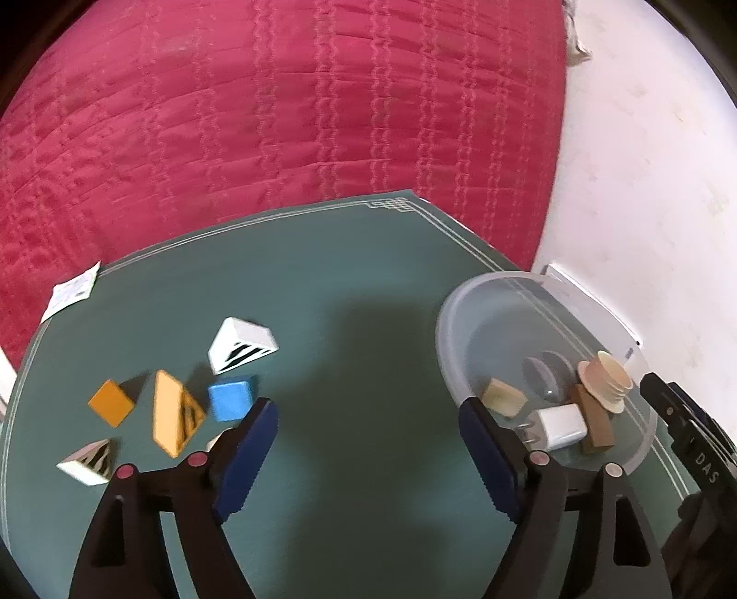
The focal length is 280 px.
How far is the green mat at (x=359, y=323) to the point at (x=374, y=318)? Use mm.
15 mm
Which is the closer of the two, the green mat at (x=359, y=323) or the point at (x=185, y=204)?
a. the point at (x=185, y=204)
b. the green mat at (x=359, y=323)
b. the green mat at (x=359, y=323)
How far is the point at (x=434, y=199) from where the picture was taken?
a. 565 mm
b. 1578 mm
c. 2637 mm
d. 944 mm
a. 565 mm
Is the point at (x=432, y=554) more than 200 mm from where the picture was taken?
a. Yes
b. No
b. No
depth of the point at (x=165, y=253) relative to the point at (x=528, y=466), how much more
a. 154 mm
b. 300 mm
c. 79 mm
b. 300 mm
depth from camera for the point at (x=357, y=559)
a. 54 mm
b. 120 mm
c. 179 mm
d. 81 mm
b. 120 mm
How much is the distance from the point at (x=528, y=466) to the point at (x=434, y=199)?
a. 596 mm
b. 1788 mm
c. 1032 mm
a. 596 mm
